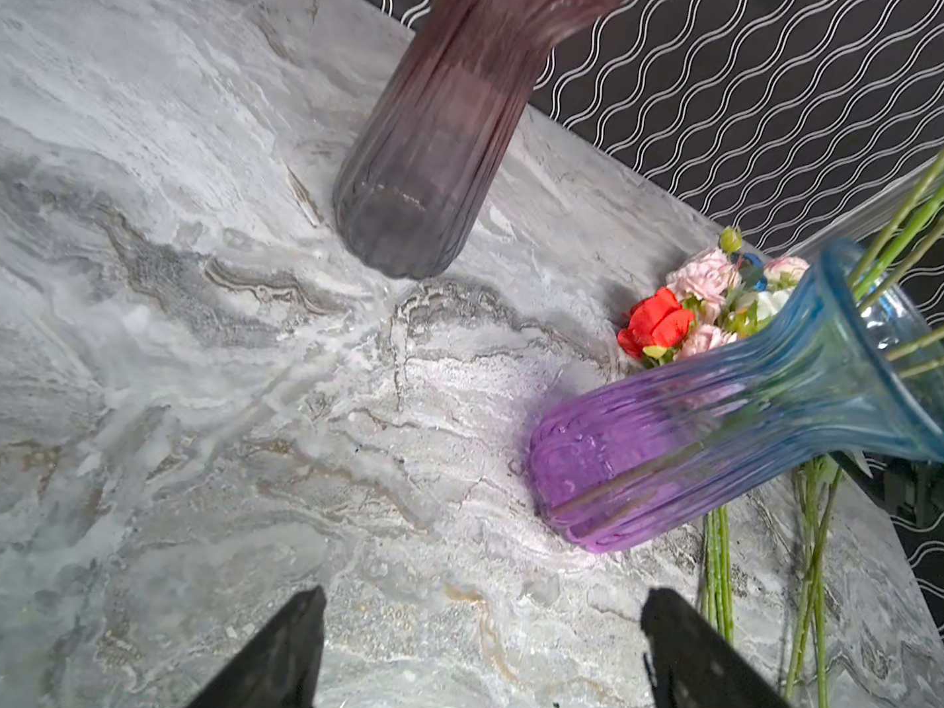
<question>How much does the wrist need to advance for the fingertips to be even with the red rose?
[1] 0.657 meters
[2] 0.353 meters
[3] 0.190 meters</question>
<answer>[2]</answer>
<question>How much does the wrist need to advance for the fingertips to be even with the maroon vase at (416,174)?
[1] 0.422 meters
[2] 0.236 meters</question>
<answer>[2]</answer>
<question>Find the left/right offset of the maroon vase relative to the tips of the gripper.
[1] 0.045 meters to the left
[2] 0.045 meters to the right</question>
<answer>[1]</answer>
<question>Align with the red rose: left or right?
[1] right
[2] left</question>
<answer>[1]</answer>
